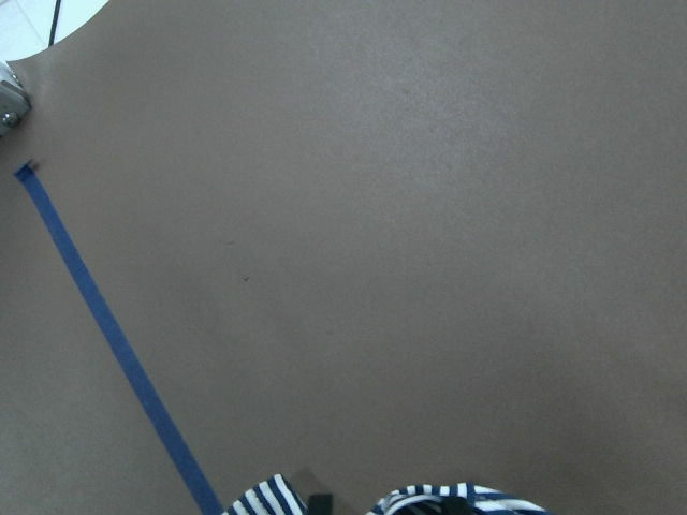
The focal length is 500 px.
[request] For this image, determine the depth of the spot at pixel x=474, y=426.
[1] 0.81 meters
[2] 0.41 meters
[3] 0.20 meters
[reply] [3] 0.20 meters
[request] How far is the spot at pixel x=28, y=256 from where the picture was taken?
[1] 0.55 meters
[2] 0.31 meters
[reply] [2] 0.31 meters
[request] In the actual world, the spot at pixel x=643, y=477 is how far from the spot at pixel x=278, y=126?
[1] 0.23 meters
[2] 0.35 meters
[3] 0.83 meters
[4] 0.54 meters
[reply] [1] 0.23 meters
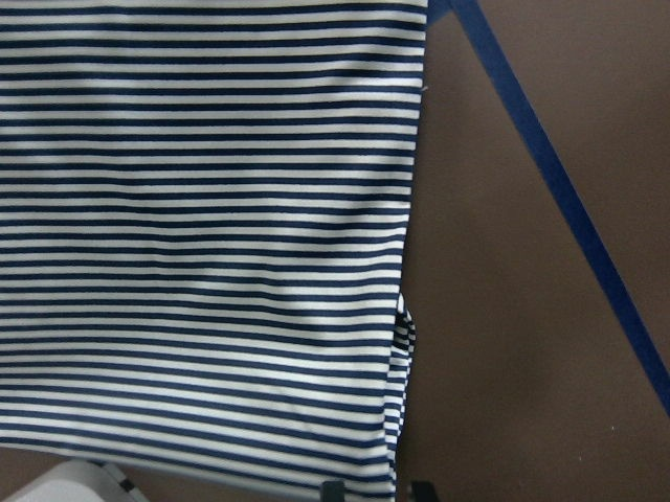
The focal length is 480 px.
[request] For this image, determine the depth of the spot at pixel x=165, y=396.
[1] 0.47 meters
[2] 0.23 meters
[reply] [2] 0.23 meters
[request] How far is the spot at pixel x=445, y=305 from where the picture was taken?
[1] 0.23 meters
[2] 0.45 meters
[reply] [1] 0.23 meters
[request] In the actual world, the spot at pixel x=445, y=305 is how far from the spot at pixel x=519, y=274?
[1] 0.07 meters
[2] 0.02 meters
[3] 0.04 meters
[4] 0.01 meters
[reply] [3] 0.04 meters
